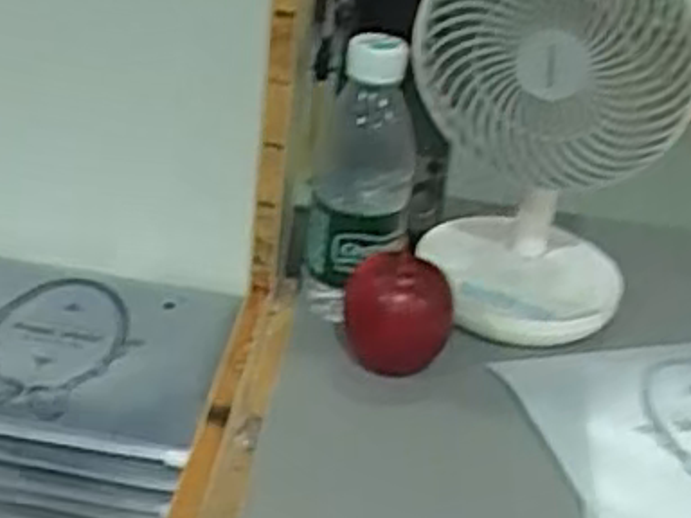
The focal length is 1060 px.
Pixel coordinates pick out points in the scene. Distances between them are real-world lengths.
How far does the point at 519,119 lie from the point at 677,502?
0.24m

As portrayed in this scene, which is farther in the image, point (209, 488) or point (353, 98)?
point (353, 98)

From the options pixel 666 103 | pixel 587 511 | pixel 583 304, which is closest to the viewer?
pixel 587 511

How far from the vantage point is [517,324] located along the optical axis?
65.9cm

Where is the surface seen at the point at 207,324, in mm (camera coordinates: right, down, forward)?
(-89, 42, 687)

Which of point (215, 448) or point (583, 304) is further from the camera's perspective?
point (583, 304)

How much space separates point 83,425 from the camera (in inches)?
24.16

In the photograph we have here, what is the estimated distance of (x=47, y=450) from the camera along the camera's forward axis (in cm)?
61.4

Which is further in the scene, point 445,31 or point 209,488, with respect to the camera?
point 445,31

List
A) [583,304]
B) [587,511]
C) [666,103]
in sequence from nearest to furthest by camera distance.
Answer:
[587,511], [666,103], [583,304]

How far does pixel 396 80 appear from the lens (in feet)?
2.03

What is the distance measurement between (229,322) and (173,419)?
0.280 ft

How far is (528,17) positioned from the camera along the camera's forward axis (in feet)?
1.98

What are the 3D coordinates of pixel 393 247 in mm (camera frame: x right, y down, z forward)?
(29, -7, 639)

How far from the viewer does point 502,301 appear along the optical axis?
67.4cm

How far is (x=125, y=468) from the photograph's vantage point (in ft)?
2.01

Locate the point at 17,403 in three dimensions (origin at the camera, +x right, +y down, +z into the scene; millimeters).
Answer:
(-189, 83, 617)

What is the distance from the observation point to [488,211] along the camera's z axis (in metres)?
0.73

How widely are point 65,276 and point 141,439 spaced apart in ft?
0.52

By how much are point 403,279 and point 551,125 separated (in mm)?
128

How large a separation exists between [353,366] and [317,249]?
0.08 m

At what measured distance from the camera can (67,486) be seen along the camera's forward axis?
62.5 centimetres
